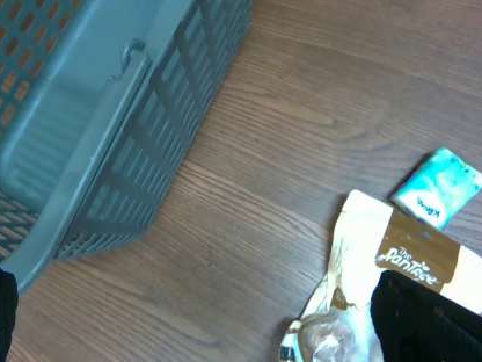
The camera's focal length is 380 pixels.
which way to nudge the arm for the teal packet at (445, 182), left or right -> Right.
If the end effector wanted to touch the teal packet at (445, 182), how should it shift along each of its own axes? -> Right: 258 mm, then down: 120 mm, then forward: 255 mm.
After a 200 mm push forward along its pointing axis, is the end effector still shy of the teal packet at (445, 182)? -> Yes.
